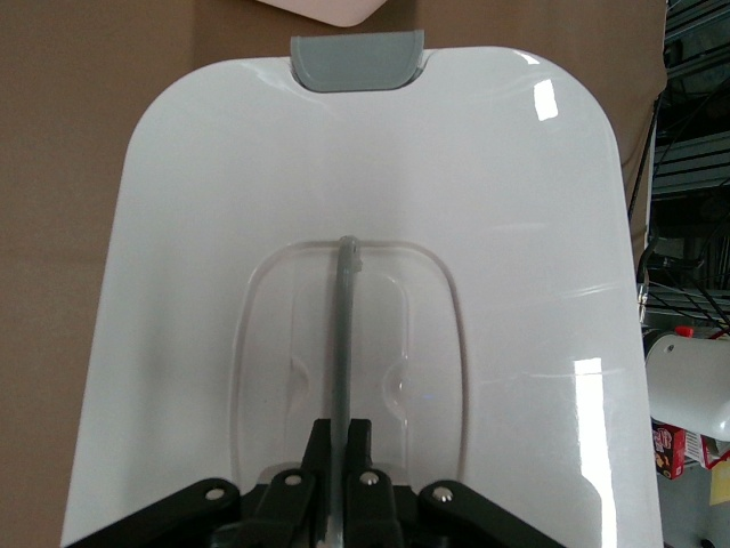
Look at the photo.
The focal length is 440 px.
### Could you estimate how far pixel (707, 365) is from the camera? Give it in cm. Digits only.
47.2

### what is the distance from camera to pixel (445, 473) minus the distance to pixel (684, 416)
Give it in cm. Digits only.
-32.2

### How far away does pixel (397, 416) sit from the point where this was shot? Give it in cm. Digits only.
17.6

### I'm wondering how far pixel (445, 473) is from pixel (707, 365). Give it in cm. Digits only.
45.1

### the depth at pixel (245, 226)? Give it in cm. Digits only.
19.6

